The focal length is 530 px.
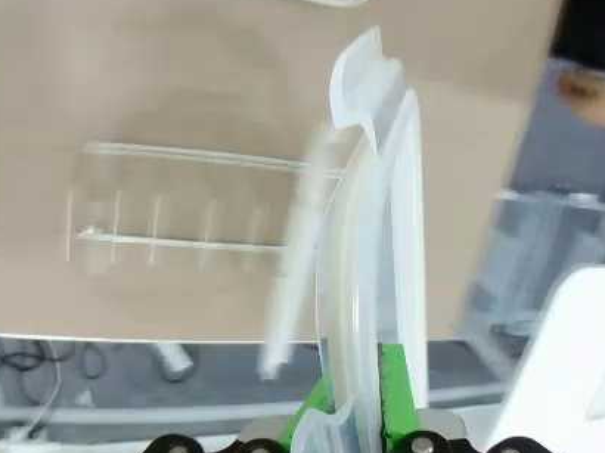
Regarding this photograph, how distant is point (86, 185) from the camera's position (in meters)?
0.479

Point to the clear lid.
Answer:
(368, 264)

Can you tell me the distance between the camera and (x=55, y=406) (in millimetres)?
1549

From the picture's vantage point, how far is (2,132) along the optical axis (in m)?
0.437

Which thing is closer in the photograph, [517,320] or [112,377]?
[112,377]

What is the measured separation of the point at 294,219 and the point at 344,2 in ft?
0.724

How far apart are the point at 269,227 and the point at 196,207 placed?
0.256ft

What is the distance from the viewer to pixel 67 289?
20.20 inches

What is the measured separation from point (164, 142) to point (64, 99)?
0.338 ft

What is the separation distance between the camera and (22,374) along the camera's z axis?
1.460 m

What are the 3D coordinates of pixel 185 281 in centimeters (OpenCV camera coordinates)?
(-12.2, 5.5, 54.5)

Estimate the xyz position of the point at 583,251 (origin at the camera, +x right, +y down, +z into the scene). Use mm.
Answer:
(1069, 85, 1857)

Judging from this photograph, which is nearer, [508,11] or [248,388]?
[508,11]

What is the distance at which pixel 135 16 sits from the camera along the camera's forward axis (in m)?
0.432

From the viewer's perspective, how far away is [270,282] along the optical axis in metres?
0.574

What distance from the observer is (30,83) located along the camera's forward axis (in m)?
0.429

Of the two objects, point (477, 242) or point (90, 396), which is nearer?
point (477, 242)

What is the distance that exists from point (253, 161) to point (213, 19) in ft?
0.461
